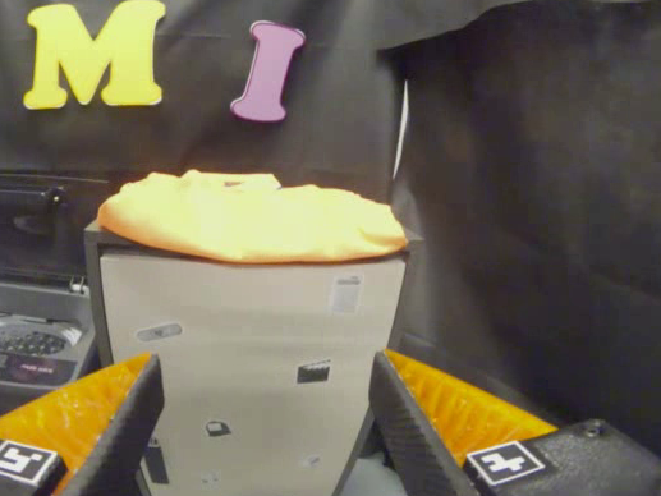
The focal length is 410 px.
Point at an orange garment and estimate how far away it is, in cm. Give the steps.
Position in the image: (219, 216)
Opposite edges: (100, 210), (400, 226)
Apparent size = sqrt((400 - 100)**2 + (226 - 210)**2) = 300 px
Actual size ~ 33.3 cm
Depth = focal length * actual size / apparent size = 410 * 33.3 / 300 = 45.5 cm
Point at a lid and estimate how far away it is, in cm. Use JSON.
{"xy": [21, 214], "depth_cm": 65.6}
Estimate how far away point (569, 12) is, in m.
0.449
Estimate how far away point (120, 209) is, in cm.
40.9
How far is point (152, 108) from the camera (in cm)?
95.0
